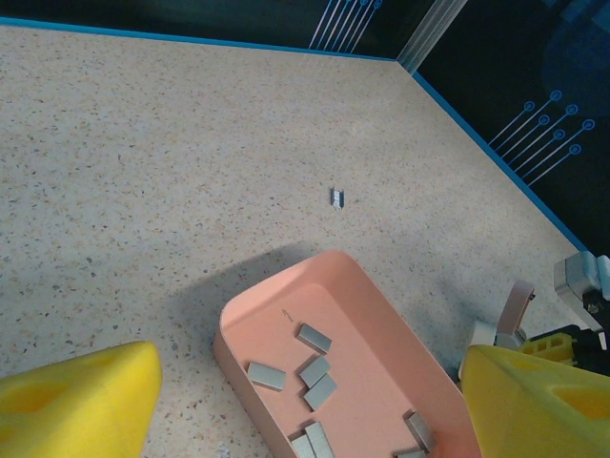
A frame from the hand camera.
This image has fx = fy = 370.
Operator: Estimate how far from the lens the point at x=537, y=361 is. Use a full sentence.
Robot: Relative to the camera, the point at x=537, y=361 sits at a depth of 0.079 m.
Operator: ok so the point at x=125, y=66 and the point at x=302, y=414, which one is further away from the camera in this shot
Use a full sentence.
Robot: Ranking the point at x=125, y=66 and the point at x=302, y=414 by depth, the farther comes out as the point at x=125, y=66.
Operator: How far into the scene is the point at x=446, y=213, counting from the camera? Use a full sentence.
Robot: The point at x=446, y=213 has a depth from the camera of 0.495 m.
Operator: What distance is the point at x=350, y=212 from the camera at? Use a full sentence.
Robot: The point at x=350, y=212 has a depth from the camera of 0.408 m.
